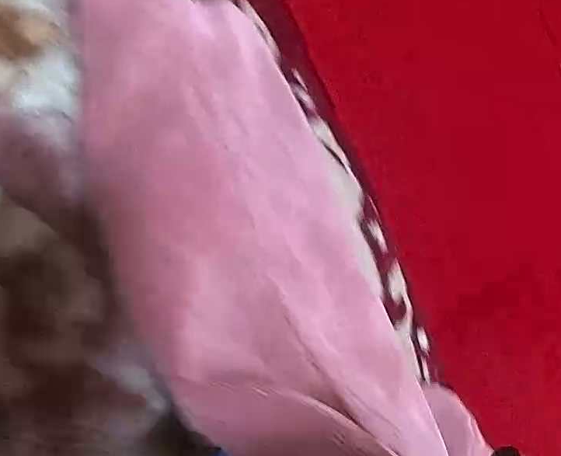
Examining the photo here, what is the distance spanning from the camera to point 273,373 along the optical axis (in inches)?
5.83

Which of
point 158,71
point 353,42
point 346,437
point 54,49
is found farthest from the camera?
point 353,42

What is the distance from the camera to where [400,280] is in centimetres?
32.7

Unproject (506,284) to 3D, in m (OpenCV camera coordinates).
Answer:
(0.214, 0.048, 0.413)

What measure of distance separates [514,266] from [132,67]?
0.377 metres

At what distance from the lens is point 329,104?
1.230ft

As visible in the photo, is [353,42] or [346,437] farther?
[353,42]

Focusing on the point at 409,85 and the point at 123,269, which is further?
the point at 409,85

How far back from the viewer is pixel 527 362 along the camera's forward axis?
41.9cm

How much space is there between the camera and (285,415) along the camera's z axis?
13.6 cm

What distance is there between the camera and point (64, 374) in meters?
0.118

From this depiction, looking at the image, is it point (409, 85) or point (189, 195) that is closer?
point (189, 195)

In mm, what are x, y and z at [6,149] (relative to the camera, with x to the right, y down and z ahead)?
(-85, -28, 130)

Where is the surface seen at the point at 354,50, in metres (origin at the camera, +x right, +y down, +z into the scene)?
(0.057, -0.153, 0.383)

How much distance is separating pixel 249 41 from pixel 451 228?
0.253 meters

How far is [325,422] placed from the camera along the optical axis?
0.444 feet

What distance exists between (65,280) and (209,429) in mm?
63

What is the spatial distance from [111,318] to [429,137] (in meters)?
0.331

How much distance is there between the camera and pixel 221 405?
5.37 inches

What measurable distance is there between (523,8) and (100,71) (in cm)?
40.3

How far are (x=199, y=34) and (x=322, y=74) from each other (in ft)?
0.615

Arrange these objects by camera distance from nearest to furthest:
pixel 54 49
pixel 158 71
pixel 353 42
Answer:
pixel 54 49, pixel 158 71, pixel 353 42

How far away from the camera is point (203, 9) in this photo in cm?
23.4
